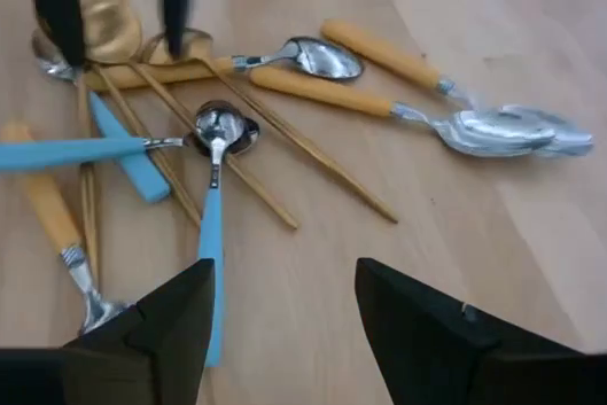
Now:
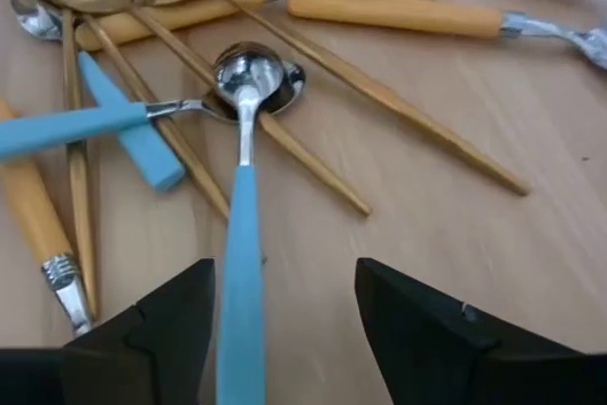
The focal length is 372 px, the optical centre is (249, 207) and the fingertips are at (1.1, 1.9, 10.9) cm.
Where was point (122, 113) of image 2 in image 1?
[125, 143]
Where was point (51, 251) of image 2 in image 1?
[65, 241]
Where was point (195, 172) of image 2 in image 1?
[177, 191]
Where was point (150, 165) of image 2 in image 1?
[144, 184]
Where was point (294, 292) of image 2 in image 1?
[243, 282]
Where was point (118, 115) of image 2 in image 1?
[122, 145]
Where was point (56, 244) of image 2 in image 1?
[70, 237]
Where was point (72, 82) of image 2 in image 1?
[85, 115]
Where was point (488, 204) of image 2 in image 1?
[373, 228]
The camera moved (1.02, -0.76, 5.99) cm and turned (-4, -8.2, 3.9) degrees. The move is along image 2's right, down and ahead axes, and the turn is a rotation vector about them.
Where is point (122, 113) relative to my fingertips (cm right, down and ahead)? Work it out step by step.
Same point in image 1: (125, 143)
Lens distortion: small
Corrected for the turn = (125, 143) rotated by (4, 8.2, -3.9) degrees = (176, 125)
Shift in x = 176 - 122 = 54 px
Pixels from centre = 176 - 249 = -73 px
Depth = (focal length · move right - pixels from centre · move ahead) / shift = (372 · 1.02 - (-73) · 5.99) / 54 = (379.44 - (-437.27)) / 54 = 816.71 / 54 = 15.1 cm
Right of the camera = (x - centre x) · depth / focal length = (122 - 249) · 15.1 / 372 = -5.2 cm
Down from the camera = (y - centre y) · depth / focal length = (113 - 207) · 15.1 / 372 = -3.8 cm
Offset = (right, down, depth) - fingertips = (-5.2, -3.8, 15.1) - (1.1, 1.9, 10.9) = (-6.3, -5.7, 4.2) cm
If I closed now, would that point be between the fingertips? no
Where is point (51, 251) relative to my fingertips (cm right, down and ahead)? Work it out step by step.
Same point in image 1: (65, 241)
Lens distortion: small
Corrected for the turn = (65, 241) rotated by (4, 8.2, -3.9) degrees = (130, 224)
Shift in x = 130 - 51 = 79 px
Pixels from centre = 130 - 249 = -119 px
Depth = (focal length · move right - pixels from centre · move ahead) / shift = (372 · 1.02 - (-119) · 5.99) / 79 = (379.44 - (-712.81)) / 79 = 1092.25 / 79 = 13.8 cm
Right of the camera = (x - centre x) · depth / focal length = (51 - 249) · 13.8 / 372 = -7.3 cm
Down from the camera = (y - centre y) · depth / focal length = (251 - 207) · 13.8 / 372 = 1.6 cm
Offset = (right, down, depth) - fingertips = (-7.3, 1.6, 13.8) - (1.1, 1.9, 10.9) = (-8.4, -0.3, 2.9) cm
If I closed now, would that point be between the fingertips? no
